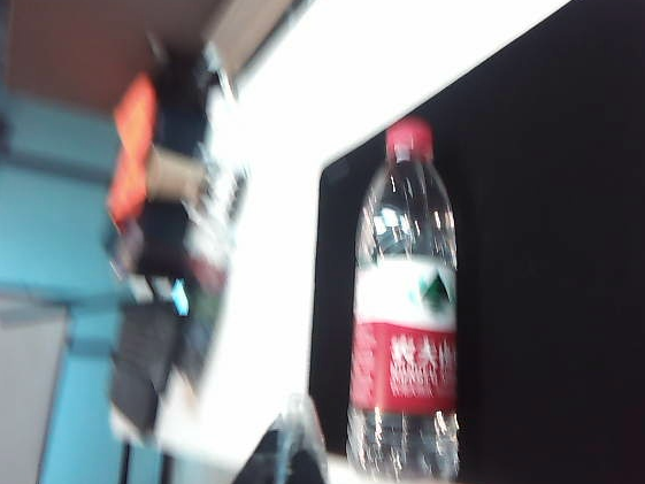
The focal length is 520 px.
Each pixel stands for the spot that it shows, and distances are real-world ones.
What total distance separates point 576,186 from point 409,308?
0.113 m

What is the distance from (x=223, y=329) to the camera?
0.679 m

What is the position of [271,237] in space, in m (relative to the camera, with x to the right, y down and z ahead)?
(-0.058, -0.005, 0.606)

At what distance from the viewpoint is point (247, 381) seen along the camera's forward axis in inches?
23.32

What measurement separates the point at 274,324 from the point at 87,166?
3530 mm

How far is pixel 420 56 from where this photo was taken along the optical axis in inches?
16.82

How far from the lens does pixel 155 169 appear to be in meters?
0.793

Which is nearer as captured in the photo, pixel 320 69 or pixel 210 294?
pixel 320 69

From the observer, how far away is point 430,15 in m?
0.425

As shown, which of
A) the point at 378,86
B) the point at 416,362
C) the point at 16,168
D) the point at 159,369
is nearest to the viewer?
the point at 416,362

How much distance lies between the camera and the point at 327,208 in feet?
1.653

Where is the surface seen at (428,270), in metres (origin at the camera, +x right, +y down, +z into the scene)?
(0.063, 0.017, 0.309)

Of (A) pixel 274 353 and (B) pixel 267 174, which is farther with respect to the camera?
(B) pixel 267 174

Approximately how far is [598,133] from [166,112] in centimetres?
75.5

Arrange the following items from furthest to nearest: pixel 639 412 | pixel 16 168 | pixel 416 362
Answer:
1. pixel 16 168
2. pixel 416 362
3. pixel 639 412

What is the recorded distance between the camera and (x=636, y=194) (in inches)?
9.88

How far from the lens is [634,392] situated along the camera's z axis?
23.7cm

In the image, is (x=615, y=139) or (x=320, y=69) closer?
(x=615, y=139)

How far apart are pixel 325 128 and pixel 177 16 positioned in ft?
1.595

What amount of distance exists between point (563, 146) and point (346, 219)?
0.215 metres

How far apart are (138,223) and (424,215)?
1.785ft

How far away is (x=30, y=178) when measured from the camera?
11.344 feet

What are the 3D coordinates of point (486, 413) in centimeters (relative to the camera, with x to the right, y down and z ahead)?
(9.5, 9.9, 30.5)
